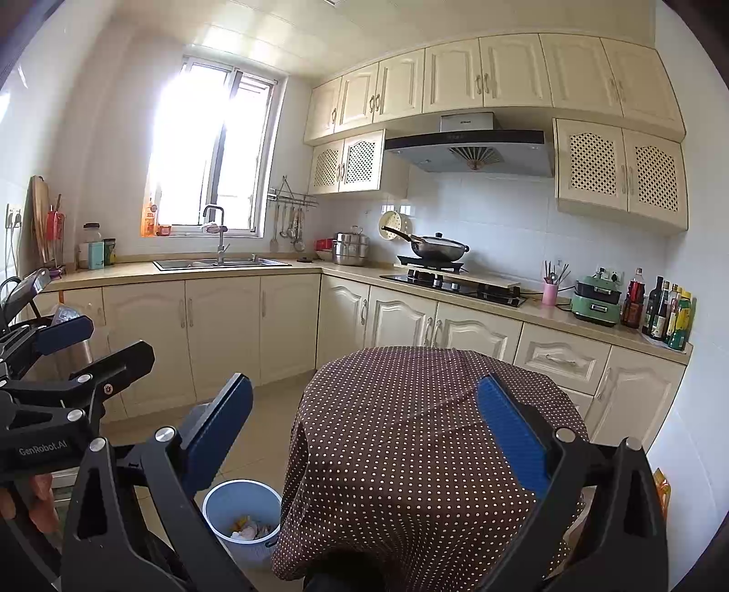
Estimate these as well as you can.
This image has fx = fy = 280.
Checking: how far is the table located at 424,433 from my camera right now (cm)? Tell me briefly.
The distance between the lens and the table located at 424,433 is 39 cm.

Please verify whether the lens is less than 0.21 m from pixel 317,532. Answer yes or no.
No.

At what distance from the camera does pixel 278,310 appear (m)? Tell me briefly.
The estimated depth of pixel 278,310 from the camera is 1.57 m.

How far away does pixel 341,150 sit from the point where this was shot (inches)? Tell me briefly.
From where the picture was taken, pixel 341,150 is about 76 in away.

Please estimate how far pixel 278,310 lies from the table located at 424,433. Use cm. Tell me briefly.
The table located at 424,433 lies at a distance from pixel 278,310 of about 132 cm.

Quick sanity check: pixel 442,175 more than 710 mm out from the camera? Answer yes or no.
Yes.

